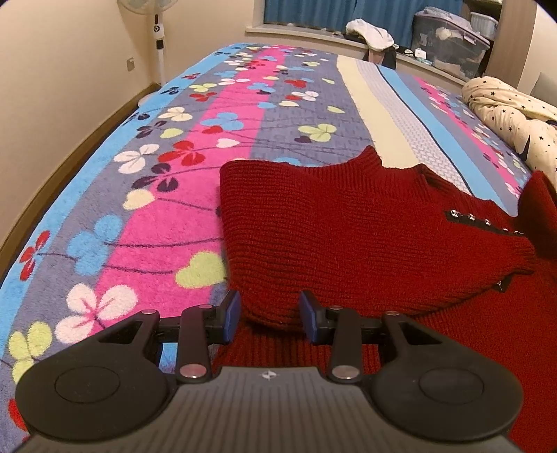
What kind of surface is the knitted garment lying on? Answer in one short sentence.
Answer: It is lying on a bed with a colourful flower-patterned cover.
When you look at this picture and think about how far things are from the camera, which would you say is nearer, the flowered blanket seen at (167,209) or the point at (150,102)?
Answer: the flowered blanket seen at (167,209)
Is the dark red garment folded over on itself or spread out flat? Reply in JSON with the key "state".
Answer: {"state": "folded"}
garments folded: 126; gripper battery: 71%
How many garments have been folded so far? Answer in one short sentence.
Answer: So far, 126 garments have been folded.
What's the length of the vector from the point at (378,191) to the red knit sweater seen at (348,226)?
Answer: 3.7 in
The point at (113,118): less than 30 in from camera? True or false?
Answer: false
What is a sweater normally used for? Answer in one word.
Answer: Warmth
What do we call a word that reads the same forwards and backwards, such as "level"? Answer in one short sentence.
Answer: A word like that is called a palindrome.
